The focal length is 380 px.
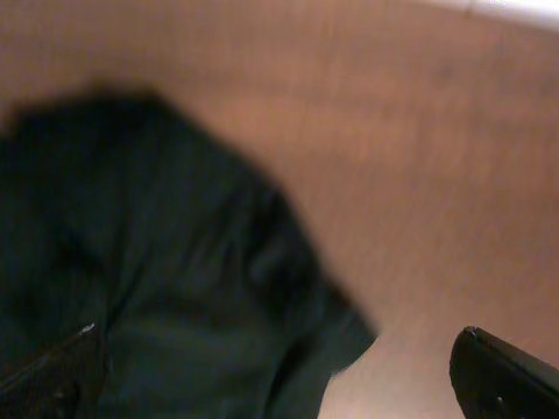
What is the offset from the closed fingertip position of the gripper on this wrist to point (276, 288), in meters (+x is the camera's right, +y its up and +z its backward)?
(-0.001, -0.019, -0.163)

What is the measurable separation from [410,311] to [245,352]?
0.12 m

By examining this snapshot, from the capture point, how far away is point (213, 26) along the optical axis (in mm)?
288

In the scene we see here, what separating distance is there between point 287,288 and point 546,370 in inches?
7.74

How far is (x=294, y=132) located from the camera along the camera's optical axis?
280mm

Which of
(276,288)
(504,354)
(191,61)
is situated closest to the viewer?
(504,354)

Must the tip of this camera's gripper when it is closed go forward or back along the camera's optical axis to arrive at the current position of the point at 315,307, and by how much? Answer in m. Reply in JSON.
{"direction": "forward", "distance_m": 0.162}

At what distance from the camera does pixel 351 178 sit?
27.8cm

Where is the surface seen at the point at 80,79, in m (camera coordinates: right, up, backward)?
(-0.143, 0.093, -0.269)

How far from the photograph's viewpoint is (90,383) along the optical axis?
8.8 centimetres

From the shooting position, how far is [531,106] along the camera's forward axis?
1.004 ft

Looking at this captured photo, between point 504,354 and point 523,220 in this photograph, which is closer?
point 504,354

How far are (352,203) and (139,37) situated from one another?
0.20 m

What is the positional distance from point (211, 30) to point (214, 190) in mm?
125

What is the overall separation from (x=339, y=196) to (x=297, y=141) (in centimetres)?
5.1

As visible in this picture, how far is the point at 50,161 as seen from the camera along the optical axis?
10.13 inches

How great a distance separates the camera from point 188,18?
0.29m

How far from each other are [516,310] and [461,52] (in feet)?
0.68

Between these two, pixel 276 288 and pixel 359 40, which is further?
pixel 359 40

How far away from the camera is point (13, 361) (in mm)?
230

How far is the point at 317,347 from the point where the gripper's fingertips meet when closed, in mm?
169

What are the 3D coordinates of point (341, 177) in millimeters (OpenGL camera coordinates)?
(46, 23, -277)

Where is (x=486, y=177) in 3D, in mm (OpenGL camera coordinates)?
(159, 25, -290)

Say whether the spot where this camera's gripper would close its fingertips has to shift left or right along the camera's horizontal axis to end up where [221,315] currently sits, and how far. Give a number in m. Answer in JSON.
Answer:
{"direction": "left", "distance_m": 0.038}

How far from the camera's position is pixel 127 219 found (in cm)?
25.6

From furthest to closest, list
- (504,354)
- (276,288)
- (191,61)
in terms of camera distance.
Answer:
(191,61), (276,288), (504,354)
